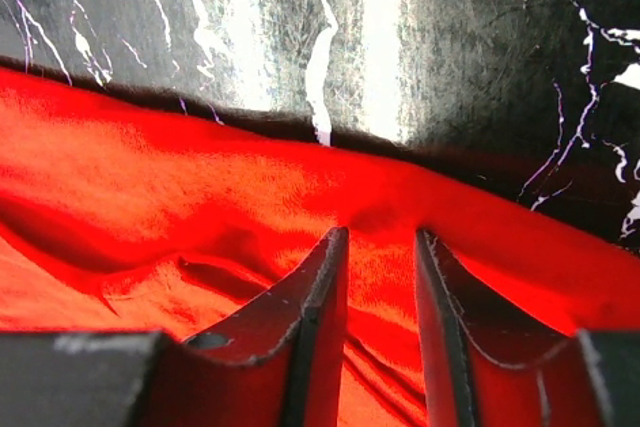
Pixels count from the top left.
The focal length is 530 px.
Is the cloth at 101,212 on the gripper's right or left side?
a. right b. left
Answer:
b
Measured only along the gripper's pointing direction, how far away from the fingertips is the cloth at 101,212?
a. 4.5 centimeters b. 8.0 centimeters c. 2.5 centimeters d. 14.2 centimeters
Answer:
a
